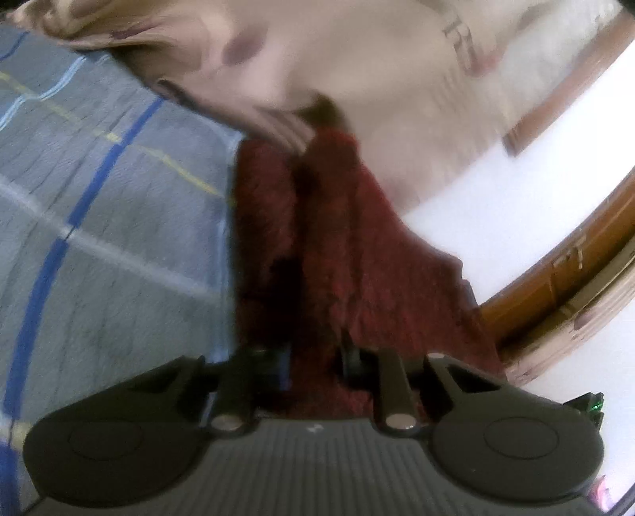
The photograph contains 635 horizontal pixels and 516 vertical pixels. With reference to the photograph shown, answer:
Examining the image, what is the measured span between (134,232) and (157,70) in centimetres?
24.5

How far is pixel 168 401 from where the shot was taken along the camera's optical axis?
0.06m

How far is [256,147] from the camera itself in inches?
10.17

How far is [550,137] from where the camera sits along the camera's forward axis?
48.0 cm

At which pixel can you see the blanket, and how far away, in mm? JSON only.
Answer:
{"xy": [99, 206], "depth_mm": 132}

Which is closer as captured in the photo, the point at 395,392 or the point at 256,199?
the point at 395,392

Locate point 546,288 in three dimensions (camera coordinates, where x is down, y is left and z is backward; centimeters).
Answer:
(9.0, -93.4, -92.0)

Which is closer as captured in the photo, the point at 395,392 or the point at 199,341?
the point at 395,392

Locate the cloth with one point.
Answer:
(357, 254)

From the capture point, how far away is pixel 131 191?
0.16 metres

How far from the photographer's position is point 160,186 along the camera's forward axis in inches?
7.06

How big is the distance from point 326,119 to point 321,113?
0.01 metres

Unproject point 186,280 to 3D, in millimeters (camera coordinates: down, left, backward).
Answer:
(8, 73, -157)

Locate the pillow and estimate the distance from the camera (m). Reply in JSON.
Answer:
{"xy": [357, 64], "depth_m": 0.313}

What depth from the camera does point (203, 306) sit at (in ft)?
0.51

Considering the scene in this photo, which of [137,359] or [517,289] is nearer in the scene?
[137,359]

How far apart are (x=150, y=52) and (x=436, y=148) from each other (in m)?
0.49

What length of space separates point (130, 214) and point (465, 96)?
0.54 meters

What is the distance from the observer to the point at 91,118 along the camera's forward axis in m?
0.15

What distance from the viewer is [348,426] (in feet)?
0.19
